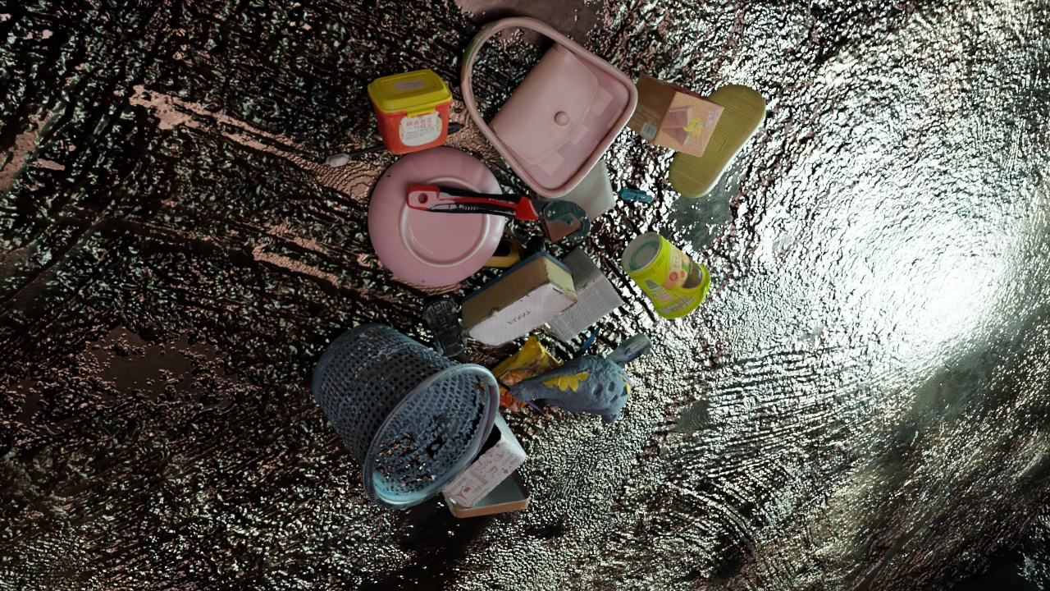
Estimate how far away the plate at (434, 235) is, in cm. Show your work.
Edge pixels: (436, 147), (436, 287)
Real size ≈ 18.7 cm
Apparent size = 287 - 147 = 140 px
Focal length ≈ 750 px
Depth = focal length × real size / apparent size = 750 × 18.7 / 140 = 100.2 cm
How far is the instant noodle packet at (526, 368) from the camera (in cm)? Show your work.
Edge pixels: (500, 404), (552, 355)
Real size ≈ 12.0 cm
Apparent size = √((552 - 500)² + (404 - 355)²) = 71 px
Depth = focal length × real size / apparent size = 750 × 12.0 / 71 = 126.8 cm
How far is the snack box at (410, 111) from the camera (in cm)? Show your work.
Edge pixels: (409, 72), (409, 153)
Real size ≈ 9.9 cm
Apparent size = 153 - 72 = 81 px
Depth = focal length × real size / apparent size = 750 × 9.9 / 81 = 91.7 cm
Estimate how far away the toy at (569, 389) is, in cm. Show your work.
Edge pixels: (510, 388), (619, 415)
Real size ≈ 19.1 cm
Apparent size = √((619 - 510)² + (415 - 388)²) = 112 px
Depth = focal length × real size / apparent size = 750 × 19.1 / 112 = 127.9 cm
